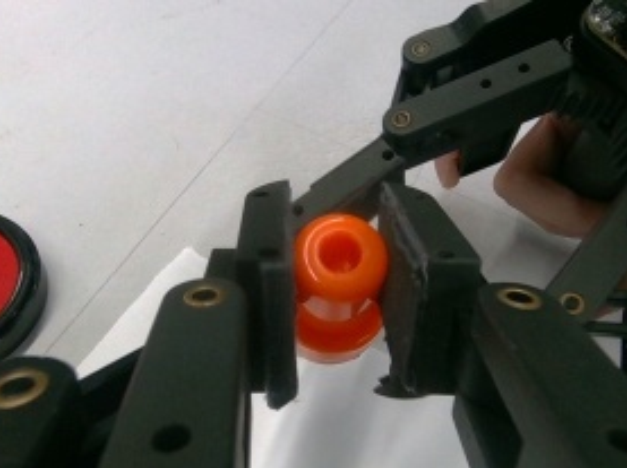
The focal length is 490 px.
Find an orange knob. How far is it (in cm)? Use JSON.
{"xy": [338, 245], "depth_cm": 10.3}
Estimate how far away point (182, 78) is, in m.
0.265
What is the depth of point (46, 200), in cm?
20.6
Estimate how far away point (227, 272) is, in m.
0.093
